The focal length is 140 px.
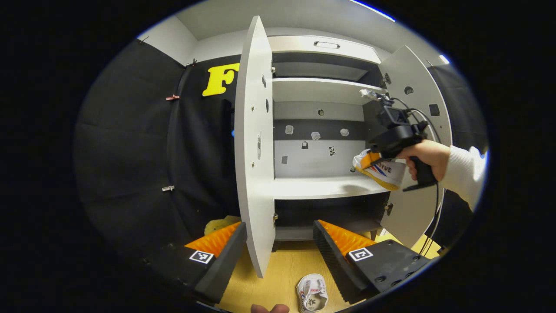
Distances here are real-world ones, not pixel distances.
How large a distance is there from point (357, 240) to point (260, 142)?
0.756 ft

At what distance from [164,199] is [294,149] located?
89.6 cm

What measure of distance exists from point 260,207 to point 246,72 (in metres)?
0.270

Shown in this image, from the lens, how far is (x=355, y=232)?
40.4cm

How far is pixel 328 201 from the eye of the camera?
67.3cm

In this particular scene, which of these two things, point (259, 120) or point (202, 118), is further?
point (202, 118)

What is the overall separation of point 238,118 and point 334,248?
0.191m

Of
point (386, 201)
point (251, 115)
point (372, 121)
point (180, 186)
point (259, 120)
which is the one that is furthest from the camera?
point (180, 186)

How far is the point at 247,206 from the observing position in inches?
7.19

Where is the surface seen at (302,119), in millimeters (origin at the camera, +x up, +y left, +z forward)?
(225, -130, 682)

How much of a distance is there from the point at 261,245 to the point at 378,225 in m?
0.499

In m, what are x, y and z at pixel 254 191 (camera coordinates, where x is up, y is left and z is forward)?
(-0.060, 0.037, 0.215)

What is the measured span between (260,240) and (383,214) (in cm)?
51.6

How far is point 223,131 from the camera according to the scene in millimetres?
841

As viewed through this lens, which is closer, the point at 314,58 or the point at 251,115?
the point at 251,115

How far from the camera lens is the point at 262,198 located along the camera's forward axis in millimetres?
271

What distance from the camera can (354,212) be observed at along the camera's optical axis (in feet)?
1.820

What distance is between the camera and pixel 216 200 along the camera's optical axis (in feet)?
2.833

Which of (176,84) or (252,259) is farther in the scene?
(176,84)

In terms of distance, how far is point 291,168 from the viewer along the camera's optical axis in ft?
2.333

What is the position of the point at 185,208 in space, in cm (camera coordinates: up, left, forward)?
(-41.3, 66.3, 77.9)

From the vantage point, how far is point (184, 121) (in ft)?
2.573

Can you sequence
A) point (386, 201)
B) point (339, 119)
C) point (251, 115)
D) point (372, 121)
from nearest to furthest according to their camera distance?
point (251, 115), point (386, 201), point (372, 121), point (339, 119)
